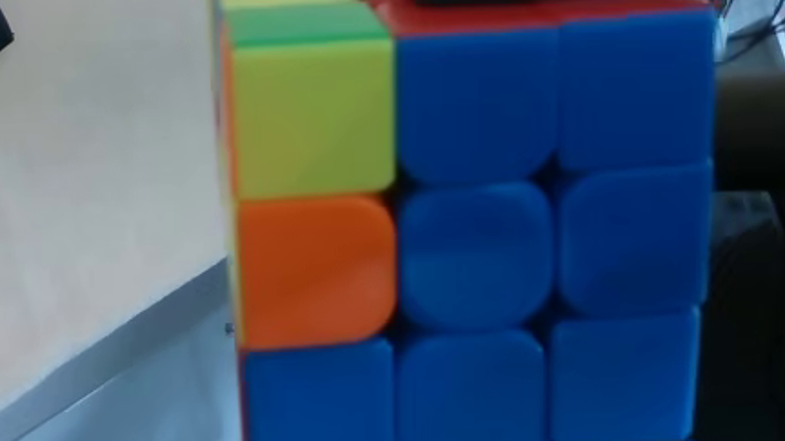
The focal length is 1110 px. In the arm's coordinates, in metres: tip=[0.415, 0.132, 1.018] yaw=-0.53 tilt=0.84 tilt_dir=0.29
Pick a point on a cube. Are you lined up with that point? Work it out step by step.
Cube: at (496, 244)
Spot straight below the gripper: (258, 317)
Offset right in the picture ≈ 0.023 m
Offset up in the picture ≈ 0.008 m
Picture right, in the arm's axes = (cos(yaw), sin(yaw)) = (cos(-0.53), sin(-0.53)) = (0.863, -0.506)
Picture up, in the arm's axes = (-sin(yaw), cos(yaw)) = (0.506, 0.863)
Move = offset right × picture right + offset up × picture up = 0.023 × (0.863, -0.506) + 0.008 × (0.506, 0.863) = (0.024, -0.005) m
Goal = tip + move = (0.415, 0.132) + (0.024, -0.005) = (0.439, 0.127) m
Length of the move = √(0.024² + (-0.005)²) = 0.025 m
Lined up (within 0.02 m)? 0.025 ≥ 0.02, so no
